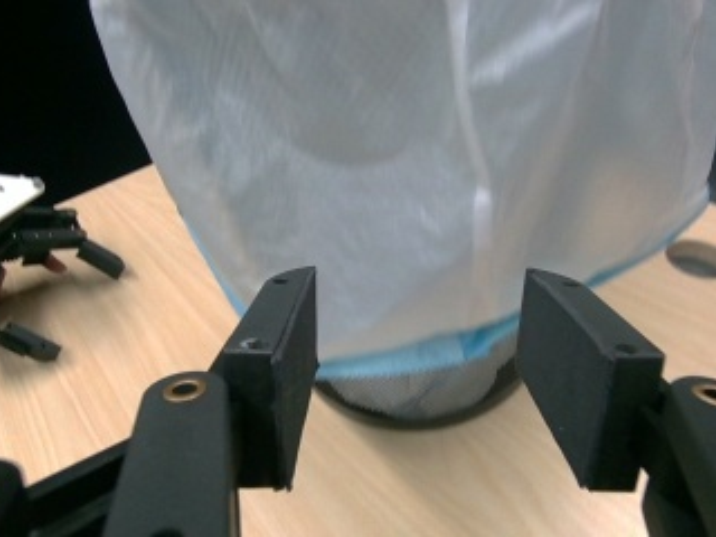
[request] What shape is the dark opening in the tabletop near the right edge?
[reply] Round or oval
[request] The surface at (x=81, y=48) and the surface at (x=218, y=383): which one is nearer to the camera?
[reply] surface at (x=218, y=383)
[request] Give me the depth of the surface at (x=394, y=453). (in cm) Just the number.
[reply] 29.5
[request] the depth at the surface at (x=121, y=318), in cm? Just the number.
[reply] 41.2
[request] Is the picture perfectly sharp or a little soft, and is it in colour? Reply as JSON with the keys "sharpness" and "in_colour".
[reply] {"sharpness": "a little soft", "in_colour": true}
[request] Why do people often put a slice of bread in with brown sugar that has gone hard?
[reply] The sugar takes up moisture from the bread and becomes soft again.
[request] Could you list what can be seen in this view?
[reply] There is a mesh container draped with a translucent whitish sheet or bag with a blue edge, a pale wooden table, two black gripper jaws, and part of another black device with a white piece at the left.
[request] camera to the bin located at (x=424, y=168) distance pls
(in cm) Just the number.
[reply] 15.5
